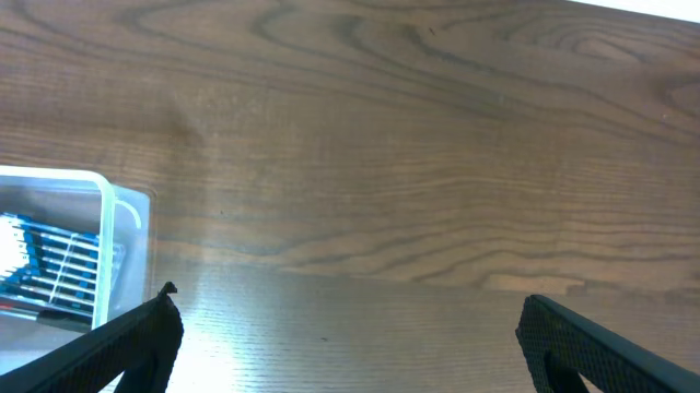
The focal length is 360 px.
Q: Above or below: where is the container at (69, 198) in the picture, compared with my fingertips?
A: Above.
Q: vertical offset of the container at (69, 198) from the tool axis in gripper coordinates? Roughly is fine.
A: Down 8 cm.
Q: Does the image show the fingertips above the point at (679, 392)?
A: Yes.
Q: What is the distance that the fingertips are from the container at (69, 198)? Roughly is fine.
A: 38 cm.
